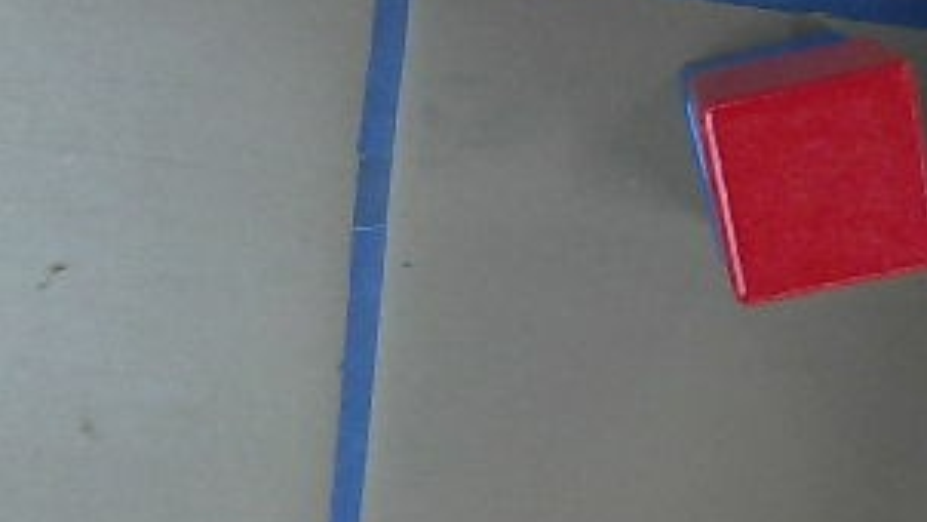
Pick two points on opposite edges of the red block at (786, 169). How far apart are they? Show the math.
Physical size ~ 5.1 cm
Edges: (706, 186), (925, 141)
Size in pixels = sqrt((925 - 706)**2 + (186 - 141)**2) = 224 px
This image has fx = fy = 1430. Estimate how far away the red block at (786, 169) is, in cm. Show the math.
Depth = focal length * physical size / size in pixels = 1430 * 5.1 / 224 = 32.6 cm
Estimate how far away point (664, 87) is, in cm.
41.8
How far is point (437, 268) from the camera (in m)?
0.435
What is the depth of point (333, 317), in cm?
44.0
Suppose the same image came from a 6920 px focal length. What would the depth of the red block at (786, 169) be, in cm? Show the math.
Depth = focal length * physical size / size in pixels = 6920 * 5.1 / 224 = 157.6 cm
